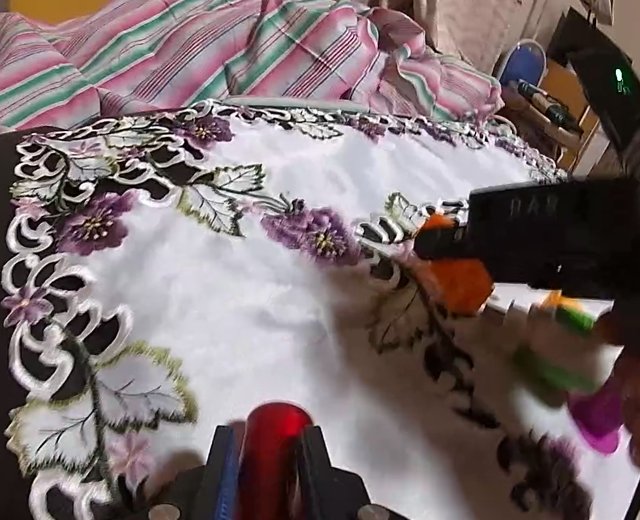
Input: Could you check which is nearer to the camera, the spot at pixel (505, 89) or the spot at pixel (460, 397)?
Output: The spot at pixel (460, 397)
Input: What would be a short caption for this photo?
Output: Gripper over an embroidered floral tablecloth
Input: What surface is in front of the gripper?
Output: It is a surface covered with a white cloth that has embroidered purple flowers and cutout edging.
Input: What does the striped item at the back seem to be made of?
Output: It seems to be made of soft, wrinkled fabric.
Input: Are the camera and the spot at pixel (73, 465) less than 6.9 in apart? True or false?
Output: True
Input: Do you think the glossy red cylinder seen at (273, 489) or the spot at pixel (262, 300) is closer to the camera?
Output: The glossy red cylinder seen at (273, 489)
